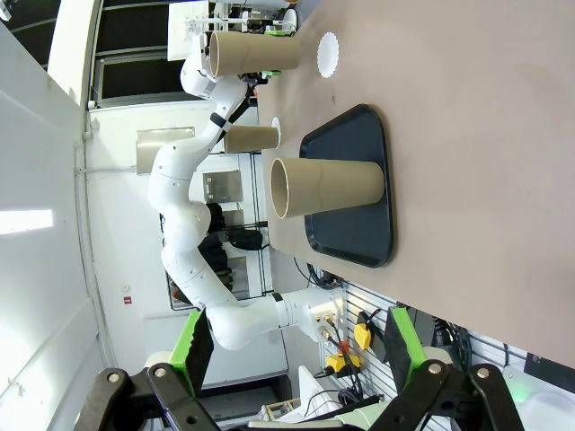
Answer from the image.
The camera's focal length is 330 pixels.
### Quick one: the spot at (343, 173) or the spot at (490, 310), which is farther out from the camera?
the spot at (343, 173)

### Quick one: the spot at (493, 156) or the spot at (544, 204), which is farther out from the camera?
the spot at (493, 156)

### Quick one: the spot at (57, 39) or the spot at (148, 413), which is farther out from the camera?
the spot at (57, 39)

